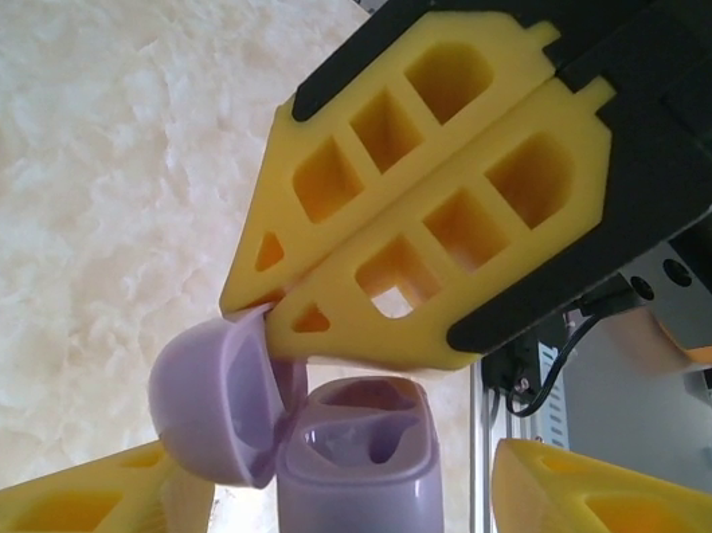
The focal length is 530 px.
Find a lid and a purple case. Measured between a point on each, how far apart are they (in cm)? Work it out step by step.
Lid: pixel (226, 403), depth ~ 6.3 cm
Purple case: pixel (351, 447), depth ~ 7.6 cm
Gap across the image ~ 1.8 cm
Depth gap = 7.6 - 6.3 = 1.3 cm
Distance = sqrt(gap across the image**2 + depth gap**2) = sqrt(1.8**2 + 1.3**2) = 2.2 cm
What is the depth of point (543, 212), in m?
0.08
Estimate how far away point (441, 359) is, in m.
0.07
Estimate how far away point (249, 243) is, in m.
0.09
